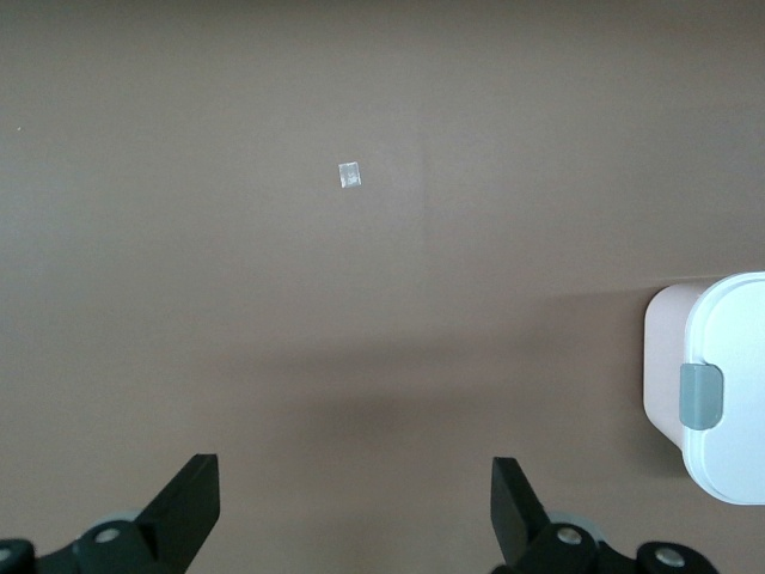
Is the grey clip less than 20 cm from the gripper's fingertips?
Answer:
no
